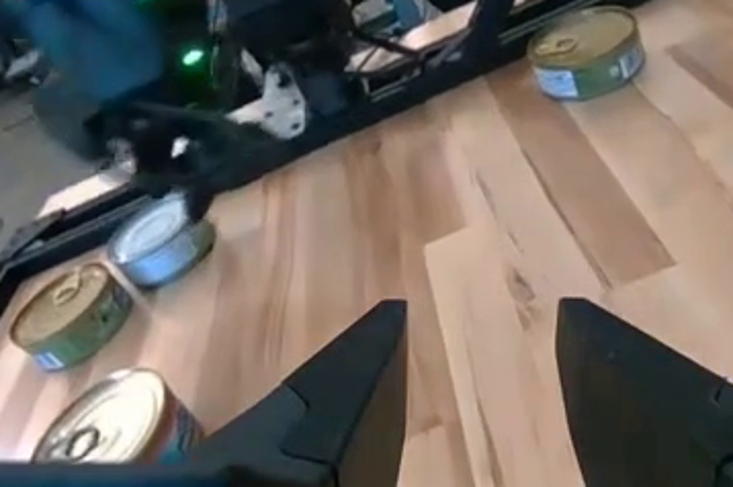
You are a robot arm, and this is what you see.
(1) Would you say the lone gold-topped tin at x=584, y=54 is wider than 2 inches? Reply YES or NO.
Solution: YES
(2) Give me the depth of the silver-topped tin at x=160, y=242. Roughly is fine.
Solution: roughly 21 inches
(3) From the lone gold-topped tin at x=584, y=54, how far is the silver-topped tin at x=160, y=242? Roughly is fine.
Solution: roughly 14 inches
